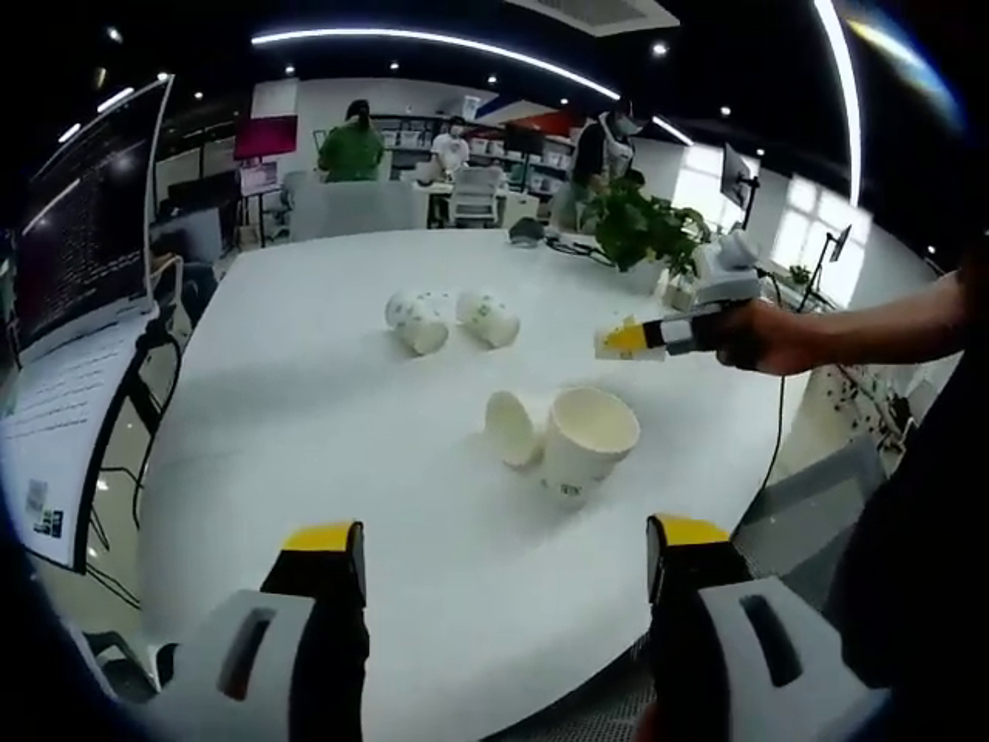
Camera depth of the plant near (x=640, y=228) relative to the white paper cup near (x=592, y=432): farther.
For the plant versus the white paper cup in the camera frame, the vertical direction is up.
